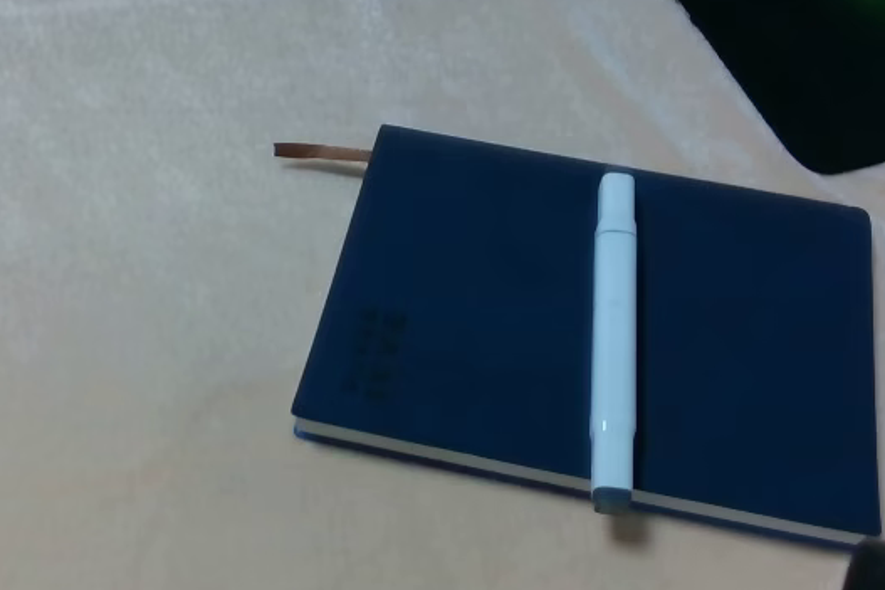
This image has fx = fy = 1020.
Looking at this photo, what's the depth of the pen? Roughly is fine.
38cm
